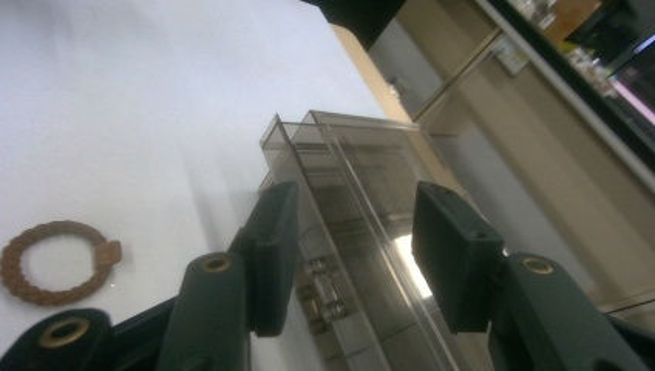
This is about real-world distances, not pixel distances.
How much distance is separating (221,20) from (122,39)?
14.2cm

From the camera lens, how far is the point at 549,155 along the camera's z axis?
1352 millimetres

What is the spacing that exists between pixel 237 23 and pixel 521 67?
1360mm

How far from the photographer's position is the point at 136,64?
0.320 m

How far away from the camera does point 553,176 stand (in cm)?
134.5

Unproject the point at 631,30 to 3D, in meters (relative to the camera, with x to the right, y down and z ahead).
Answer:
(2.954, -1.510, 3.252)

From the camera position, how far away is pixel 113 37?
323 millimetres

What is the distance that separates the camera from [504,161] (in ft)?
4.887

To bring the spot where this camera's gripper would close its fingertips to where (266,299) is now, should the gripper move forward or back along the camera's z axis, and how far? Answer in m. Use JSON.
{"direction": "back", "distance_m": 0.041}

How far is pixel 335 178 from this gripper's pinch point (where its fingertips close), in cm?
11.6

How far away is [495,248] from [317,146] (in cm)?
18.1

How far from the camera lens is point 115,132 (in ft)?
0.879

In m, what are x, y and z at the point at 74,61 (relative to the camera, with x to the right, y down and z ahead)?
(-0.217, -0.107, 0.286)

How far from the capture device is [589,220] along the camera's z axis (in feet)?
4.170

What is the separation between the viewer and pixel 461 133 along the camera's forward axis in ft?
5.392

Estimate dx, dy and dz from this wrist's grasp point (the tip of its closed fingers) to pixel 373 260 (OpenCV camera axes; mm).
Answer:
(19, 39, 92)

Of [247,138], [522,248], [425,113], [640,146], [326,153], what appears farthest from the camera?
[425,113]

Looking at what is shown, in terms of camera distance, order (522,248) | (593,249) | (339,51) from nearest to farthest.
1. (339,51)
2. (593,249)
3. (522,248)

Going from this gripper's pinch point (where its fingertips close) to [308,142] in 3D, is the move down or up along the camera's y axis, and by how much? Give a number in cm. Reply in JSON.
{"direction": "up", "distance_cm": 3.8}

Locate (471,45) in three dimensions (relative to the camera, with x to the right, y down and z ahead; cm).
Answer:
(68.4, -66.1, 157.8)

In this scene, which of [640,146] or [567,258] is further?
[567,258]

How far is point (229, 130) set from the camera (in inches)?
13.08

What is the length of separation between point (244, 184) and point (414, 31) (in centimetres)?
182.5

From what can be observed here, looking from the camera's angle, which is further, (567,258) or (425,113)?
(425,113)

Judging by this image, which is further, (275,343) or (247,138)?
(247,138)

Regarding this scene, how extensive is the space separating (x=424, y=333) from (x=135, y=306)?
173mm

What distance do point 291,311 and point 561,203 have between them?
1447 millimetres
